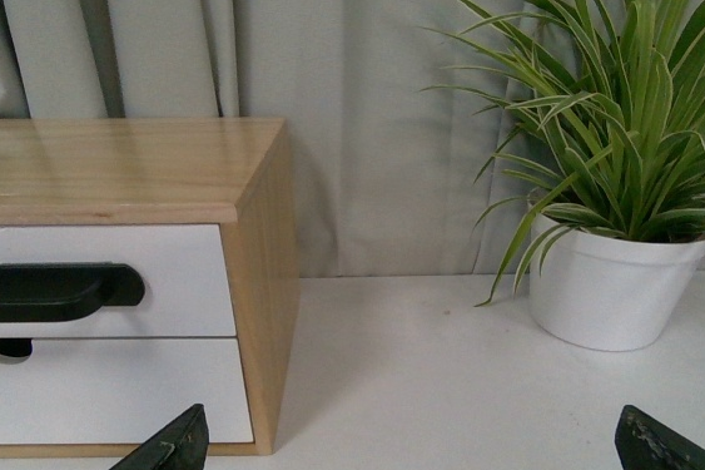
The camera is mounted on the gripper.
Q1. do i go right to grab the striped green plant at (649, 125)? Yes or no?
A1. Yes.

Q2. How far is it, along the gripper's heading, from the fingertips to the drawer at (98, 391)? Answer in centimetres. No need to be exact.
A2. 20 cm.

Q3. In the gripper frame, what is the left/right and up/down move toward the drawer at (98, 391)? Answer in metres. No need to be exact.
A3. 0.19 m left and 0.16 m down.

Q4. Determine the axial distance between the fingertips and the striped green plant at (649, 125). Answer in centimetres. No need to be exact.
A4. 35 cm.

